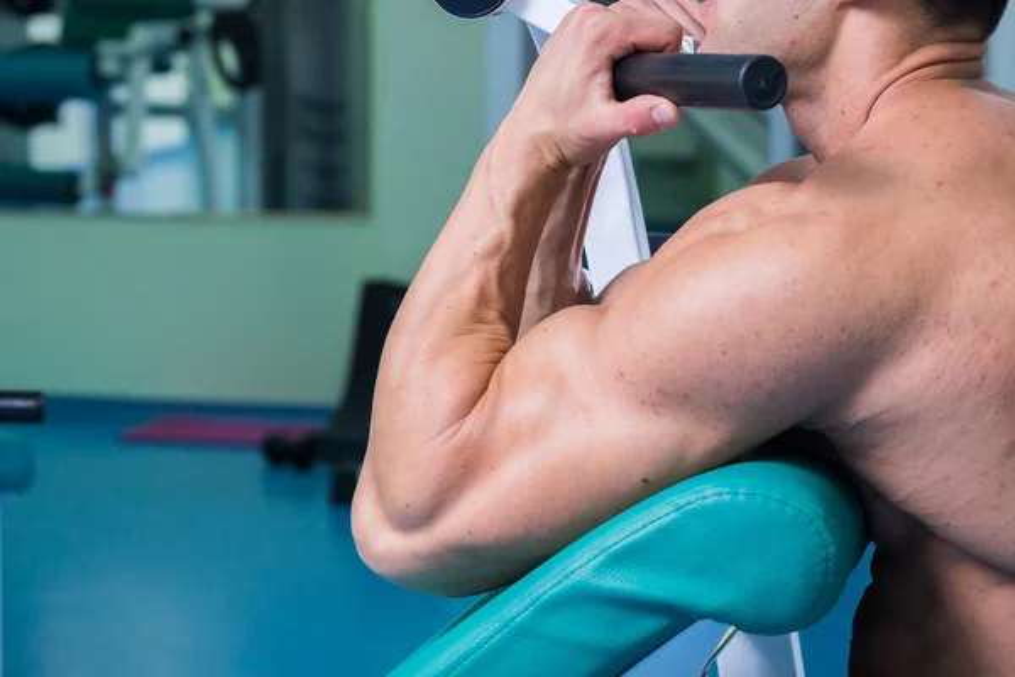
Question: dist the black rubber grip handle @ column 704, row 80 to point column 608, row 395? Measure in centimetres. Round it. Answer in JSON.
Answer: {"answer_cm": 25}

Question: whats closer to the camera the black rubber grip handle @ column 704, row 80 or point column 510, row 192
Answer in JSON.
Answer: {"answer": "black rubber grip handle @ column 704, row 80"}

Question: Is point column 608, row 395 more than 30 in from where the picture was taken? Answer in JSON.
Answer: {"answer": true}

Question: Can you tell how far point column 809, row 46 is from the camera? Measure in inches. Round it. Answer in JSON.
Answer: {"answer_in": 65}

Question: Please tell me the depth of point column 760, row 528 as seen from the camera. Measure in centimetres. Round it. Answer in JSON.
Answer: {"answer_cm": 152}

